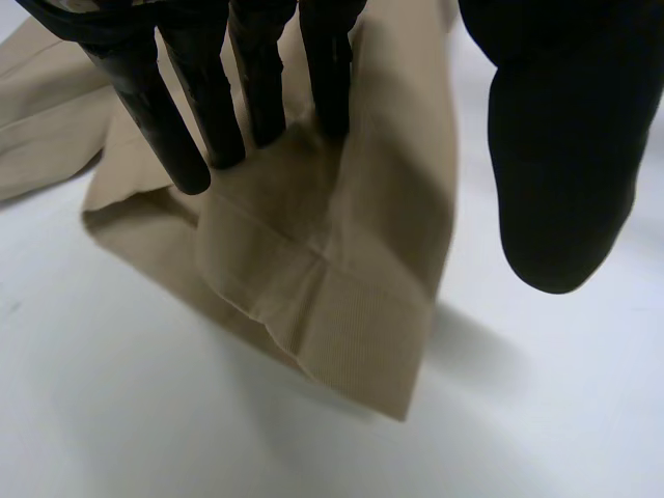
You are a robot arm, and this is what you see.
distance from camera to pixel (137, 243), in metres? Approx. 0.224 metres
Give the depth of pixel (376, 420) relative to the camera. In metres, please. Approx. 0.170 metres
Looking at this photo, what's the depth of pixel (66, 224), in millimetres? Approx. 242 millimetres
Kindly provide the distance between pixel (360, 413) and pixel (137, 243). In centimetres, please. Approx. 14.9 centimetres
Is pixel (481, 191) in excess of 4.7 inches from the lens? Yep
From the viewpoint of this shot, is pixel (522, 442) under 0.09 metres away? Nope
